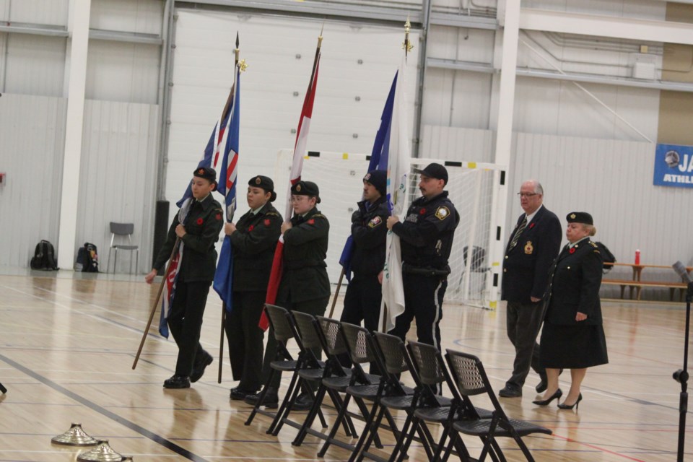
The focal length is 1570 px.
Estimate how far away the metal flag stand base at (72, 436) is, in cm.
882.6
